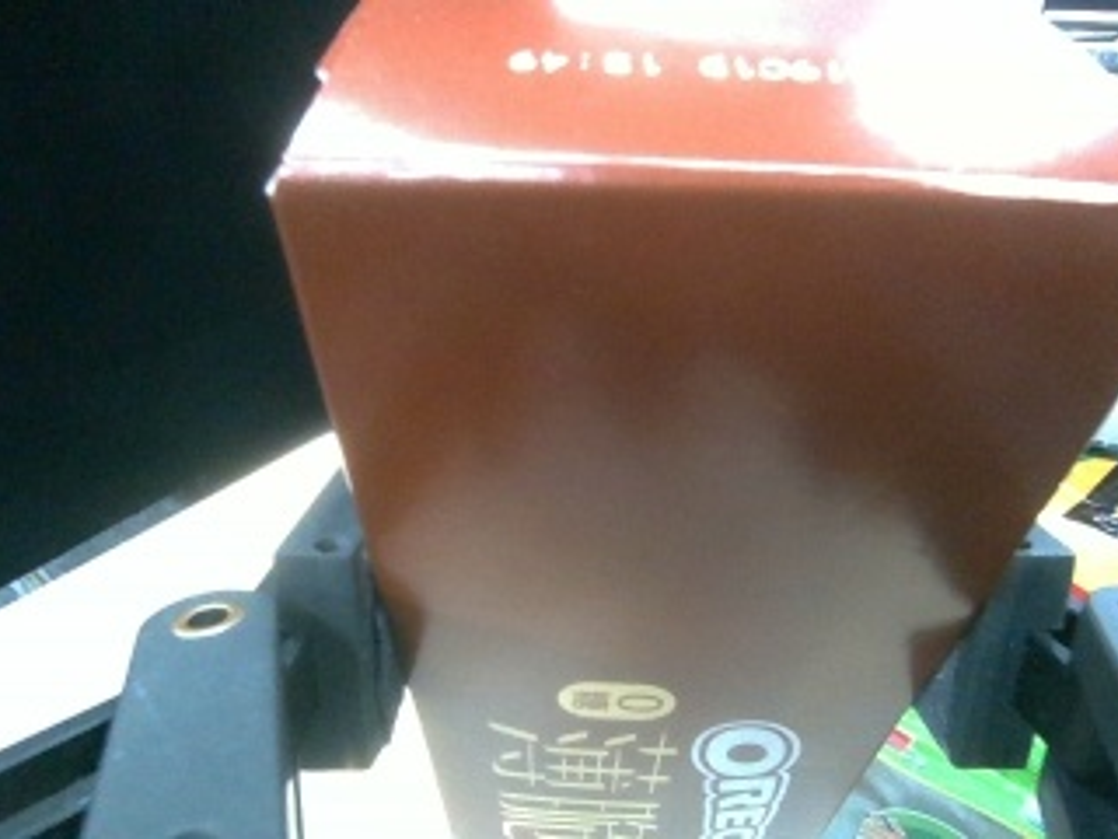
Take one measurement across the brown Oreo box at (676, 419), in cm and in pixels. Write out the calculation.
True span ≈ 5.4 cm
Opposite edges: (337, 419), (1098, 419)
Span in the image = 1098 − 337 = 761 px
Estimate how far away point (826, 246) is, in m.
0.04
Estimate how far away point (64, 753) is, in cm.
6.4
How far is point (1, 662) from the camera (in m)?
0.41
